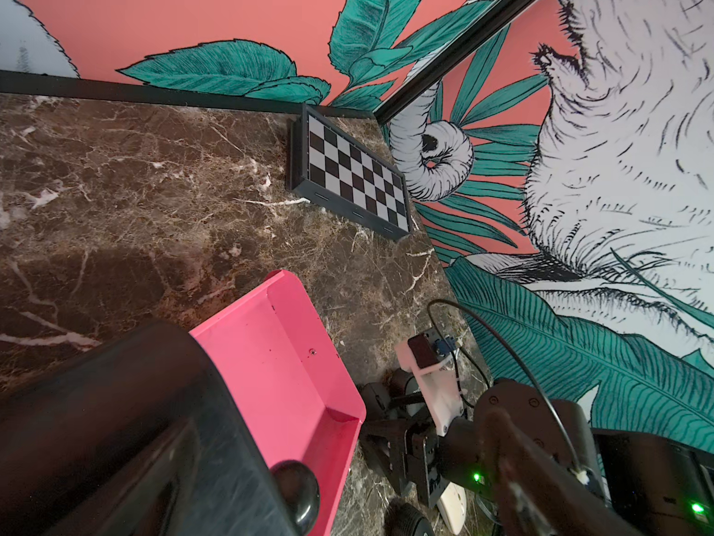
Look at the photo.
i need the depth for the spot at (96,512)
Round it.
6cm

the depth at the spot at (538,70)? Round it.
57cm

Tell me how far into the scene the spot at (577,201) sits, measured from the camera. Round it.
60cm

